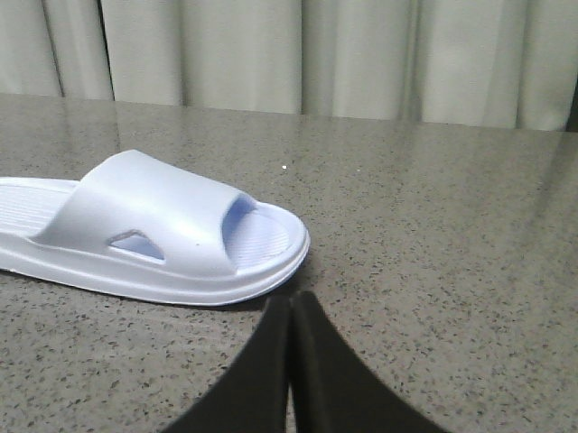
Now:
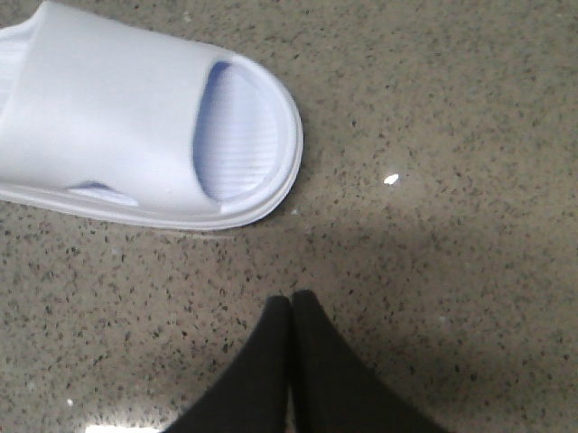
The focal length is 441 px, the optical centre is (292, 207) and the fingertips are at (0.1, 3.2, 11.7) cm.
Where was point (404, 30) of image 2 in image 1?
[384, 217]
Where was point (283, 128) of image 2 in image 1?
[294, 231]
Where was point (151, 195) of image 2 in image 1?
[181, 246]
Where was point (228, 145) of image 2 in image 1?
[247, 246]
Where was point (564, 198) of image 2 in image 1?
[548, 313]
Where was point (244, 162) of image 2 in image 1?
[258, 253]
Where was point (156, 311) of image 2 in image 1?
[151, 366]
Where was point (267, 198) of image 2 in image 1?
[277, 267]
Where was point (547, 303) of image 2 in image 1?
[562, 385]
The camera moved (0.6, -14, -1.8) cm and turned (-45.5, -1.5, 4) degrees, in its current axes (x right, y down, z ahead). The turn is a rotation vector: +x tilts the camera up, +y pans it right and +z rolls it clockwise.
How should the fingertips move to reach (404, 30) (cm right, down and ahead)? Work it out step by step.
Match in image 1: (384, 217)
Lens distortion: small
Without the rotation = (384, 217) rotated by (45.5, 1.5, -4) degrees = (421, -235)
Disparity in y = -235 - 30 = -265 px
Pixels from centre = -235 - 207 = -442 px
Depth = (focal length × move down - pixels from centre × move ahead) / disparity = (441 × (-14) - (-442) × (-1.8)) / (-265) = (-6174 - 795.6) / (-265) = -6969.6 / (-265) = 26.3 cm
Right of the camera = (x - centre x) × depth / focal length = (404 - 292) × 26.3 / 441 = 6.7 cm
Down from the camera = (y - centre y) × depth / focal length = (30 - 207) × 26.3 / 441 = -10.6 cm
Offset = (right, down, depth) - fingertips = (6.7, -10.6, 26.3) - (0.1, 3.2, 11.7) = (6.6, -13.8, 14.6) cm
Between the fingers? no
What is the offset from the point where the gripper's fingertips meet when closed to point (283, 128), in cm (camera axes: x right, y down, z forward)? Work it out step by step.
Match in image 1: (294, 231)
Lens distortion: small
Without the rotation = (294, 231) rotated by (45.5, 1.5, -4) degrees = (295, -196)
Disparity in y = -196 - 128 = -324 px
Pixels from centre = -196 - 207 = -403 px
Depth = (focal length × move down - pixels from centre × move ahead) / disparity = (441 × (-14) - (-403) × (-1.8)) / (-324) = (-6174 - 725.4) / (-324) = -6899.4 / (-324) = 21.3 cm
Right of the camera = (x - centre x) × depth / focal length = (283 - 292) × 21.3 / 441 = -0.4 cm
Down from the camera = (y - centre y) × depth / focal length = (128 - 207) × 21.3 / 441 = -3.8 cm
Offset = (right, down, depth) - fingertips = (-0.4, -3.8, 21.3) - (0.1, 3.2, 11.7) = (-0.5, -7.0, 9.6) cm
Between the fingers? no
